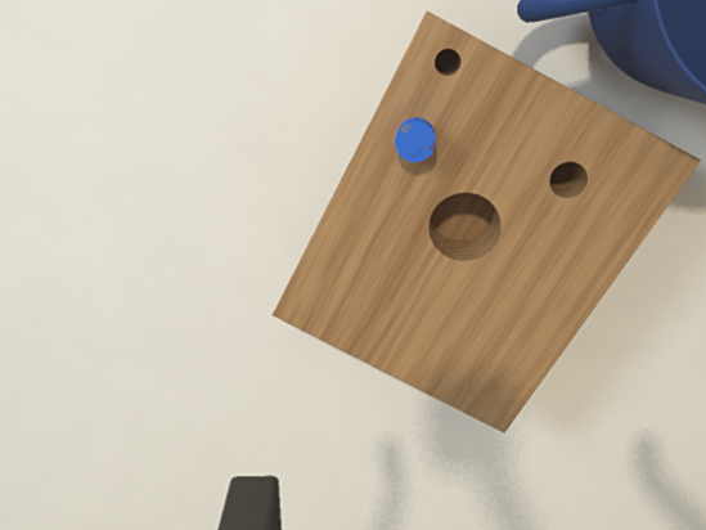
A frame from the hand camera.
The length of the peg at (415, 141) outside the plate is 1.3cm.
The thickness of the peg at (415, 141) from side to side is 1.4cm.
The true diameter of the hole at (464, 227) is 2.8cm.
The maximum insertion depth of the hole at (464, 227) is 2.7cm.
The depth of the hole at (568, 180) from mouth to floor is 2.6cm.
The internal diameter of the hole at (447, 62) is 0.9cm.
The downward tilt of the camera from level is 69°.
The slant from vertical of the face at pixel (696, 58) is 90°.
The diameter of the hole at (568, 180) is 1.4cm.
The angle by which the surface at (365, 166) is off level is 0°.
